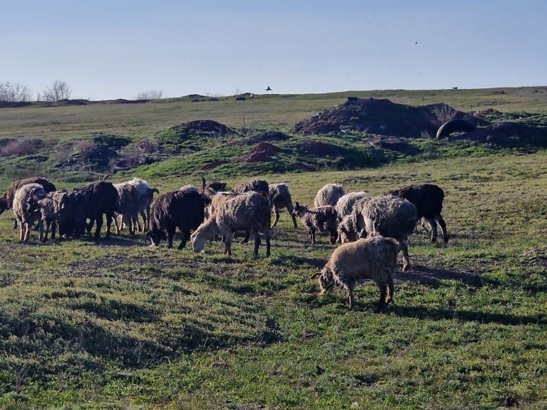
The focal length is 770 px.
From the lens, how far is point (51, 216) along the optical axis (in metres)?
28.5

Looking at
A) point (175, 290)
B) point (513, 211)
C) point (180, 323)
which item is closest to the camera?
point (180, 323)

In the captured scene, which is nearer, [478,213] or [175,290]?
[175,290]

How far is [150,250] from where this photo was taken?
24.3m

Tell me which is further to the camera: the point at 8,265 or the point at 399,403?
the point at 8,265

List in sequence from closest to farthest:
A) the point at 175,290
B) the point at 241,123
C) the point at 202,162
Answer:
the point at 175,290
the point at 202,162
the point at 241,123

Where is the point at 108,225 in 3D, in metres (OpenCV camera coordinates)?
(-6.06, 0.76, 28.01)

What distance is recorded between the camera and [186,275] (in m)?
20.3

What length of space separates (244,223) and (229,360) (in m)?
9.05

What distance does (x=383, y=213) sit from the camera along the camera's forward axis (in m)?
20.7

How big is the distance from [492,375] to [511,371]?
15.8 inches

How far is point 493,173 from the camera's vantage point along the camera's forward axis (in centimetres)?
4362

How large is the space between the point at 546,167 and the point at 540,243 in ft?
76.0

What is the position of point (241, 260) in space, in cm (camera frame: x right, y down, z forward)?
(-92, 156, 2190)

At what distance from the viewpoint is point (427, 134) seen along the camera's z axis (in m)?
64.9

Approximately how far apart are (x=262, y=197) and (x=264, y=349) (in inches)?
324

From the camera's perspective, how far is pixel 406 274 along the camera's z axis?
65.5ft

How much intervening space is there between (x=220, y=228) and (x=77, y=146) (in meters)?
42.1

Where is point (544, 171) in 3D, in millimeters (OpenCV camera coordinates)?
(14771, -1841, 43641)

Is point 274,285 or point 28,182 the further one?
point 28,182

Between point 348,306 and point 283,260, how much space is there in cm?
456

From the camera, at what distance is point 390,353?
45.7 ft

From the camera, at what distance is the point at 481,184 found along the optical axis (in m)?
39.4
